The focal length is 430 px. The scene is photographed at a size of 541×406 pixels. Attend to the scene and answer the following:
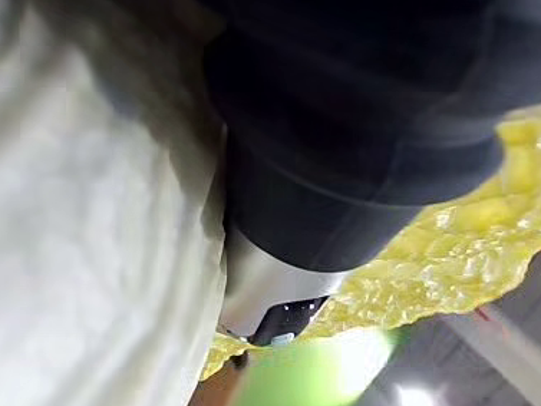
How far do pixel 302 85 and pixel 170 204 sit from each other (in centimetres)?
3.9

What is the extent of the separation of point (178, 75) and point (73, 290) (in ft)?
0.187

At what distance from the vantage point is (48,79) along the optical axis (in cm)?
7.7

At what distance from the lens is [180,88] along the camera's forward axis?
101 millimetres

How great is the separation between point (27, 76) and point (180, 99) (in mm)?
35

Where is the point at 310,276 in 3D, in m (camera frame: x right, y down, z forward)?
(0.010, 0.018, 0.113)

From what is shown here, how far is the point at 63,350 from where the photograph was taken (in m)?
0.095

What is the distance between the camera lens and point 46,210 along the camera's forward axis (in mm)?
93

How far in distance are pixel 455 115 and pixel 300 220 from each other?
41mm

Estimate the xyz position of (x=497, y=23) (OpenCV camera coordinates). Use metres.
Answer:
(0.034, -0.027, 0.068)

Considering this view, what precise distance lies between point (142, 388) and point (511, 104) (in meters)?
0.092

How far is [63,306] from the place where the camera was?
0.095 metres

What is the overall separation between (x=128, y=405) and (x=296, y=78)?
0.259 feet

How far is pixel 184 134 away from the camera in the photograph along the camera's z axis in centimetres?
10.0

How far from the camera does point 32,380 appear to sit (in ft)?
0.292

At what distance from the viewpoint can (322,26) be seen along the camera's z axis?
0.229ft

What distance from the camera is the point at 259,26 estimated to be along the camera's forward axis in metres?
0.074

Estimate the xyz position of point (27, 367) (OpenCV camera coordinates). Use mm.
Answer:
(-52, 35, 89)
